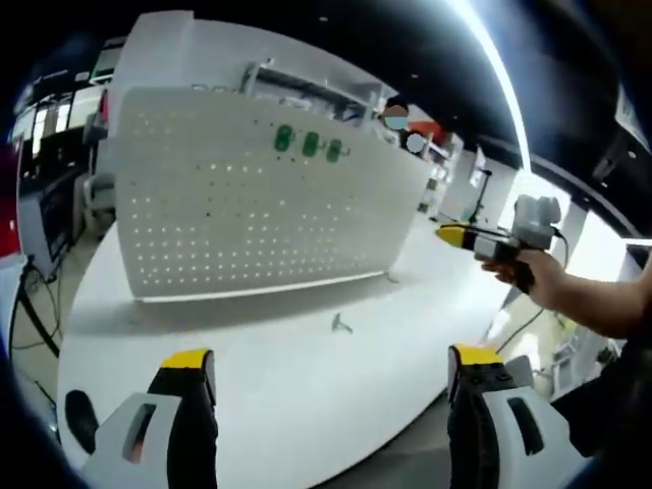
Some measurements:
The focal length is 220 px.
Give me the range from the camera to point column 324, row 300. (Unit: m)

approx. 0.495 m

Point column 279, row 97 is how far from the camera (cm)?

approx. 178.4 cm

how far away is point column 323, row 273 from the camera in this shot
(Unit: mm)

approx. 530 mm

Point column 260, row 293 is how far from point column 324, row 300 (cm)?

approx. 14.7 cm

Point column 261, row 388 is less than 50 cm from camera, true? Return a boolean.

true

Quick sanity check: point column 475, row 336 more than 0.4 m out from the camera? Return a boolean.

true

